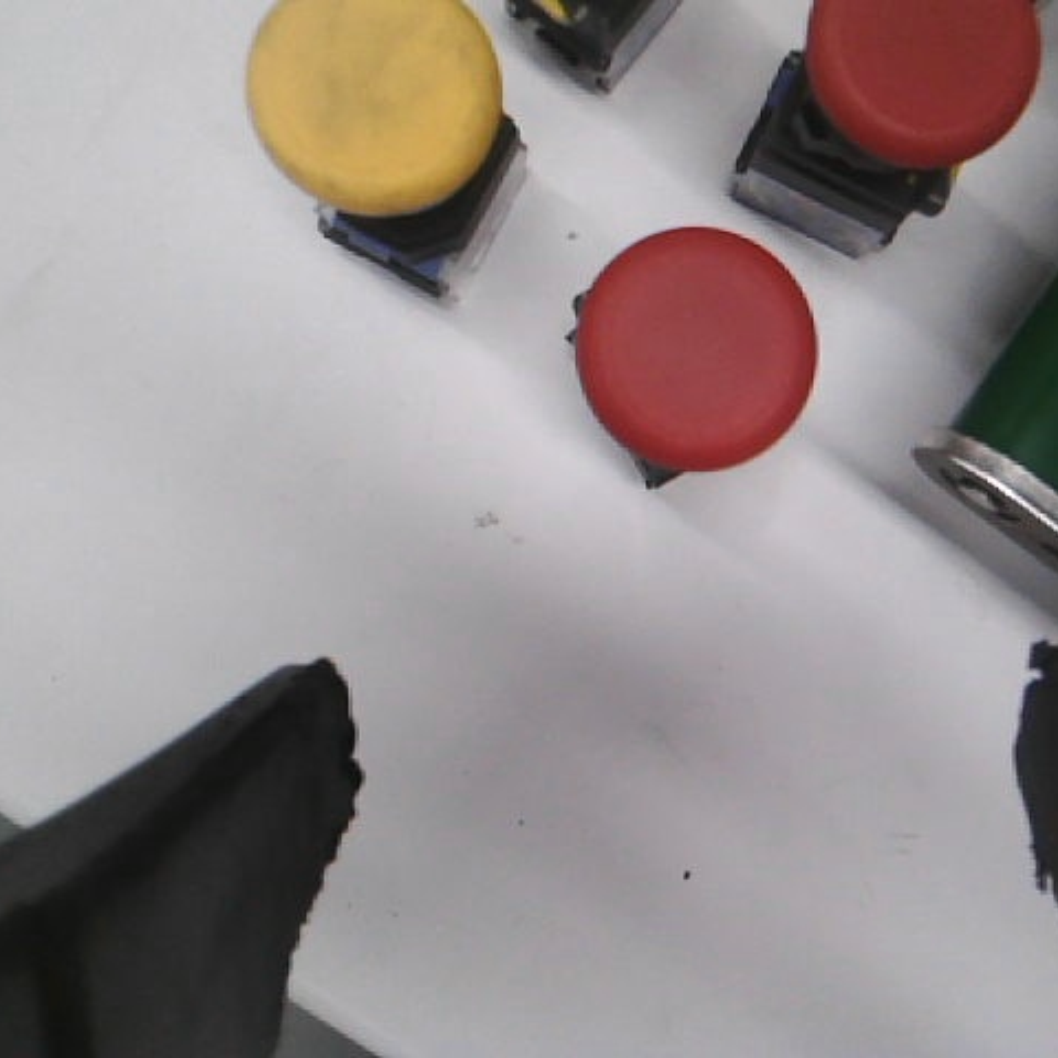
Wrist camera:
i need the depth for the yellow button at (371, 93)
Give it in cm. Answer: 16.4 cm.
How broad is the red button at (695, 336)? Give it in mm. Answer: 37 mm.
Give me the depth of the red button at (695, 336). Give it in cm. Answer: 16.7 cm.
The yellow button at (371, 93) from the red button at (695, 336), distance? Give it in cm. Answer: 6.1 cm.
